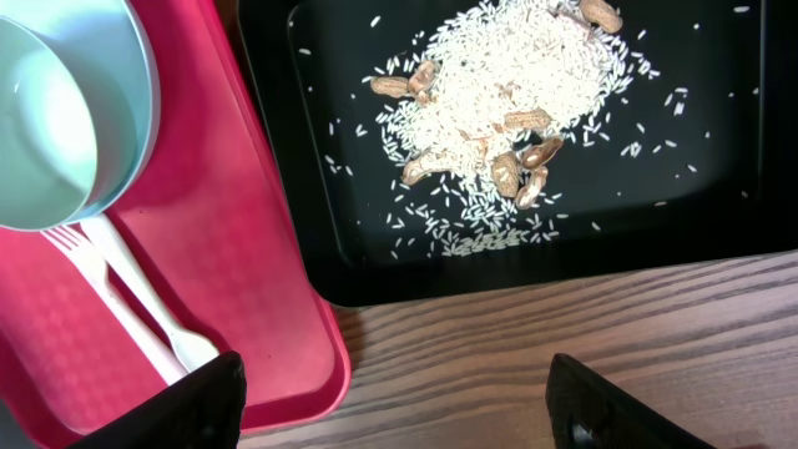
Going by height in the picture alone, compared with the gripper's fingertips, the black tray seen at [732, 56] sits higher.
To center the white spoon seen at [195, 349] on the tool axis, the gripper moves 0.147 meters left and 0.135 meters down.
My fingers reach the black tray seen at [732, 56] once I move 0.174 meters right, 0.064 meters up and 0.155 meters forward.
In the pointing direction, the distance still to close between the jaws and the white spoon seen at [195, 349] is 0.156 meters.
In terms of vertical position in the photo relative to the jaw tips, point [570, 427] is further down.
